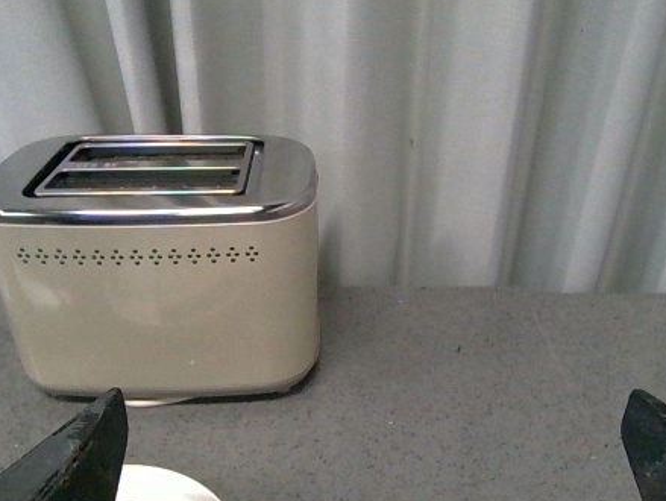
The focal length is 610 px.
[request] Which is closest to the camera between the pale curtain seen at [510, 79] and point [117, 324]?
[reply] point [117, 324]
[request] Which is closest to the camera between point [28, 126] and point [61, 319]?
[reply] point [61, 319]
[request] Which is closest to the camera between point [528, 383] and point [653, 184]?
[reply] point [528, 383]
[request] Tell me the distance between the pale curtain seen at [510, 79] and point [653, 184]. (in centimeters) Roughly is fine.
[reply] 21
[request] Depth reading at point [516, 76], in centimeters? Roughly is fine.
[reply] 55
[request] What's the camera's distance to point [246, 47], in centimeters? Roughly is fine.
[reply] 58
